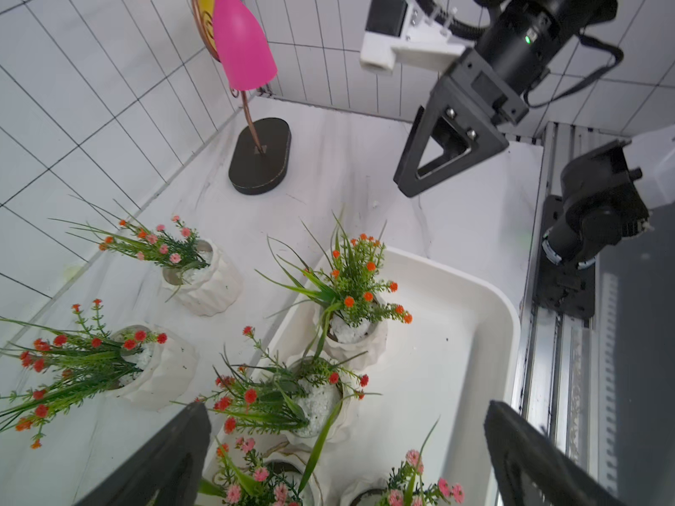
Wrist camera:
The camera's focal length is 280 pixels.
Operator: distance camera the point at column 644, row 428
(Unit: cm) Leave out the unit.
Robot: 30.5
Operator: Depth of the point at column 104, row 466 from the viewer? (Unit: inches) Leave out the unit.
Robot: 13.4
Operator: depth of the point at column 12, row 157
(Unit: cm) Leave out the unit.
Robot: 43.0
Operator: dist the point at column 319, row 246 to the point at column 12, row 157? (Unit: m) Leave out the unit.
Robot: 0.472
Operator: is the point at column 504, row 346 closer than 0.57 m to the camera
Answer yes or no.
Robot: Yes
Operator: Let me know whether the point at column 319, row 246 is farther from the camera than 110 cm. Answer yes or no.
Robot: No
